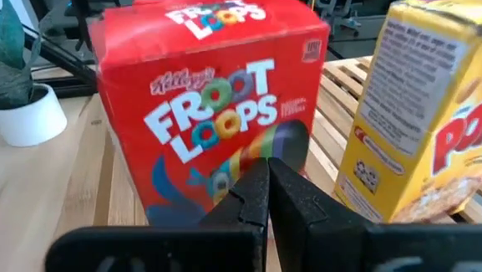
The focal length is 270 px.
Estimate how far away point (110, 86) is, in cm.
7.5
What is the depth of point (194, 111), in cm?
9.2
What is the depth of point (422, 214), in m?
0.150
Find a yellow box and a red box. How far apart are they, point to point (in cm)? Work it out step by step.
Yellow box: at (425, 151), depth: about 11.2 cm
Red box: at (208, 83), depth: about 8.8 cm
Gap in the image plane: about 9.1 cm
Depth gap = 11.2 - 8.8 = 2.4 cm
Total distance = sqrt(gap in the image plane^2 + depth gap^2) = sqrt(9.1^2 + 2.4^2) = 9.4 cm
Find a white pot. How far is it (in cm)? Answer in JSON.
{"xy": [27, 125], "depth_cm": 45.0}
